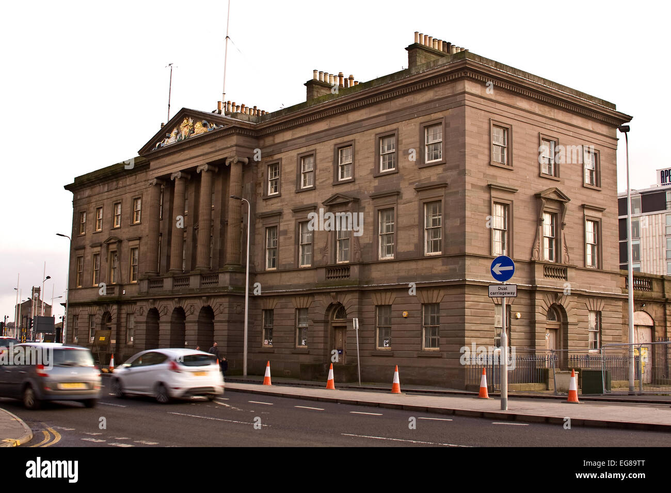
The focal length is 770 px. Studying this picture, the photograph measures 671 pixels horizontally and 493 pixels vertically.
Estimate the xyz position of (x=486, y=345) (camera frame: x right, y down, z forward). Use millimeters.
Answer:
(6592, 4338, 33469)

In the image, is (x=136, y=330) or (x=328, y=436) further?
(x=136, y=330)

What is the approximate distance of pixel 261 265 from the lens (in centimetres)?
4425

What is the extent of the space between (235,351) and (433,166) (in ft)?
54.4

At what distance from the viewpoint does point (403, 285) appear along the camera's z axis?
35.6m

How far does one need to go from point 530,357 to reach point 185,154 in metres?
26.1

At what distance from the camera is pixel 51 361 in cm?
1992

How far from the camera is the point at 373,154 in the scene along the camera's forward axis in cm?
3825

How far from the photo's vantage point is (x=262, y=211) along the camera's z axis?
146ft

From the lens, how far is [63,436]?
1455 cm

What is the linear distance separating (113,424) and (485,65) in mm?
24552

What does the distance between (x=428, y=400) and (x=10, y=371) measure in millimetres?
12366

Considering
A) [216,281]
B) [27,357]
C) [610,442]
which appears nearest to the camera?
[610,442]

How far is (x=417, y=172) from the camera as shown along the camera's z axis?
118 ft

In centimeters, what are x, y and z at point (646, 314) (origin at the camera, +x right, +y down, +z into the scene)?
(1699, 371, 4188)

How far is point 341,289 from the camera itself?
38.4m

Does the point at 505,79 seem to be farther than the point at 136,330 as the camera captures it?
No

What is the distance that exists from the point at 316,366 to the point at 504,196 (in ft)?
40.4

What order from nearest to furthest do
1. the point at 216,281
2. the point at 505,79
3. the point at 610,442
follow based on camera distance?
the point at 610,442 → the point at 505,79 → the point at 216,281

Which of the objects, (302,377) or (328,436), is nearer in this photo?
(328,436)

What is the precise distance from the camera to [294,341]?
136 ft

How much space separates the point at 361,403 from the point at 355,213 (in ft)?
54.0

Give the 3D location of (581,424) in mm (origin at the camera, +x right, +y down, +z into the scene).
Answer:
(5662, 4085, 17609)
